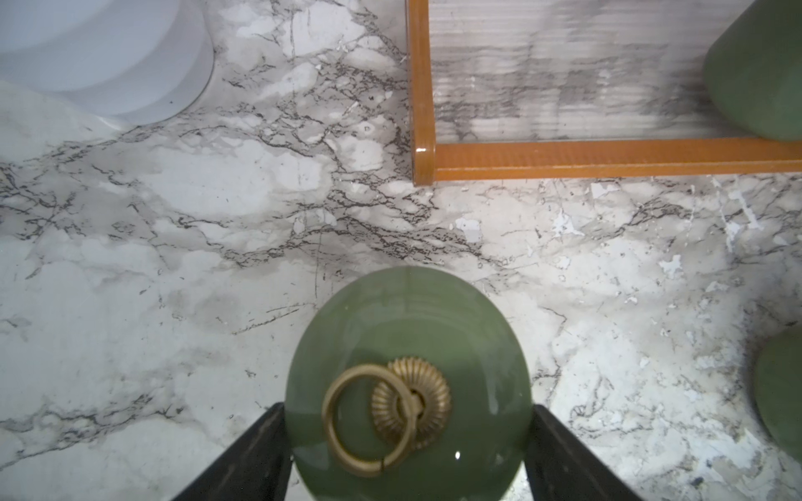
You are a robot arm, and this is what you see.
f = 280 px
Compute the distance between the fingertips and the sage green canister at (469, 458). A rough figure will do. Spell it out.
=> one inch
